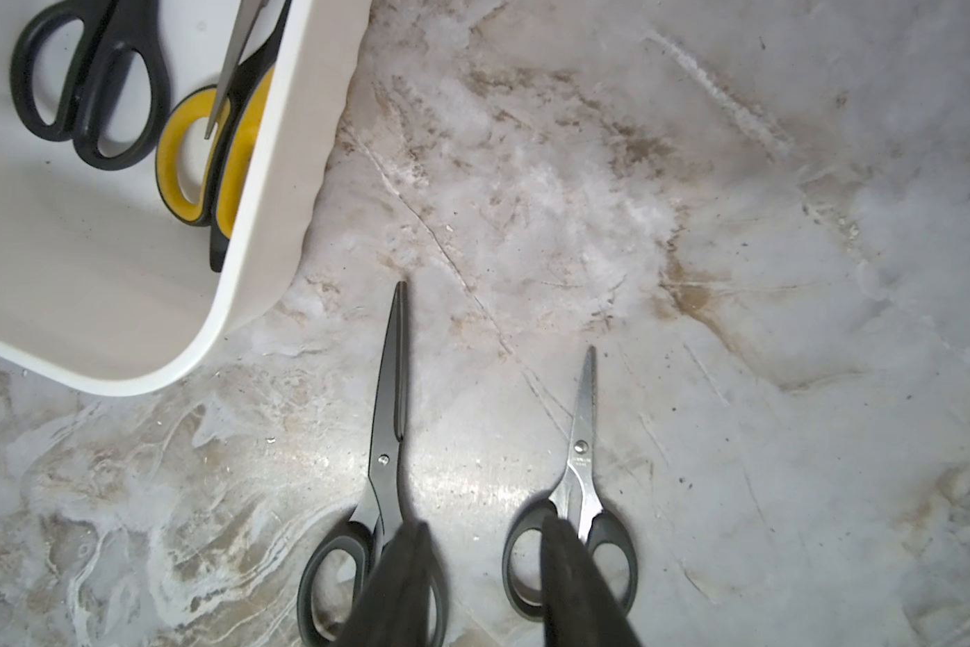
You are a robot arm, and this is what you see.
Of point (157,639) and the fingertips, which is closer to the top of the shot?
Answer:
The fingertips.
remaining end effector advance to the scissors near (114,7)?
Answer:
6.5 inches.
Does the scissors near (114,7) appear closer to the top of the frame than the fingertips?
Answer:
Yes.
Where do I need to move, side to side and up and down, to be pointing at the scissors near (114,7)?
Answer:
6.4 inches to the left, then 3.8 inches up.
